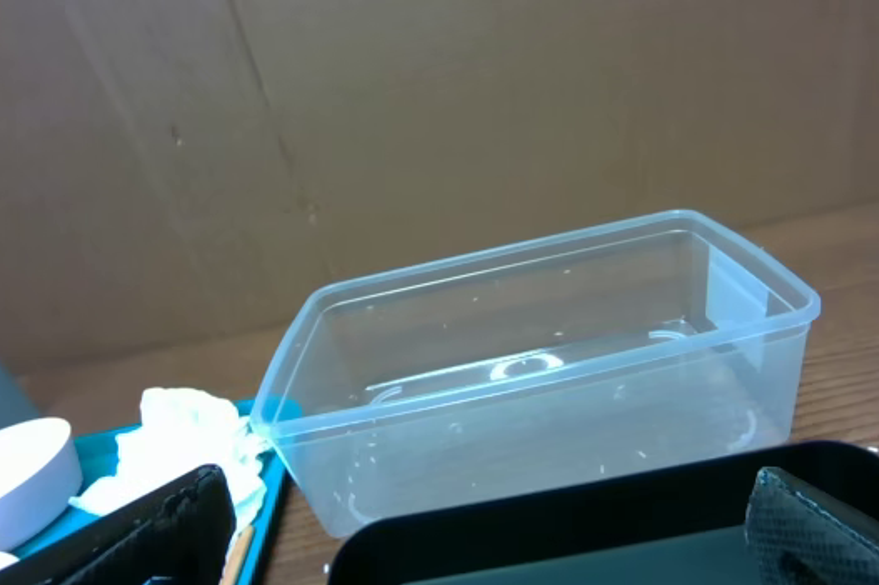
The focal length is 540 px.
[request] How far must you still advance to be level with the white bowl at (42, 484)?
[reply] The white bowl at (42, 484): 20 cm.
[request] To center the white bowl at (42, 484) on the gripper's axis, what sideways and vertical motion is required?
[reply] It's 30 cm left and 20 cm down in the gripper's frame.
